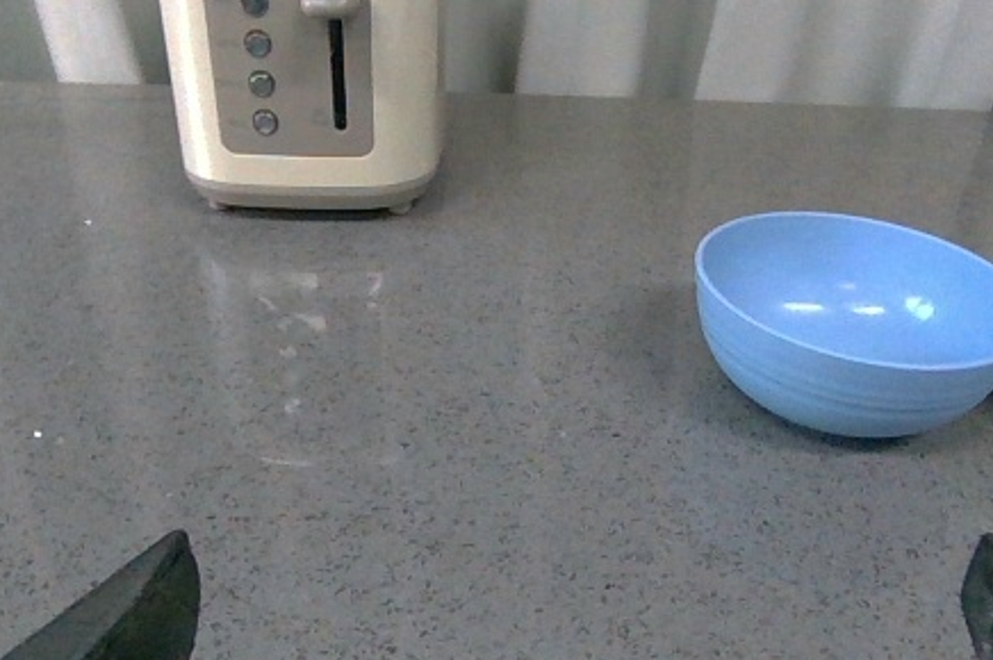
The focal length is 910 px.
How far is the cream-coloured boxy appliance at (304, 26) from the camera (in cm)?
48.0
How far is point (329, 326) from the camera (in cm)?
43.6
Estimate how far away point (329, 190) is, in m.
0.52
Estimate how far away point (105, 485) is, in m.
0.33
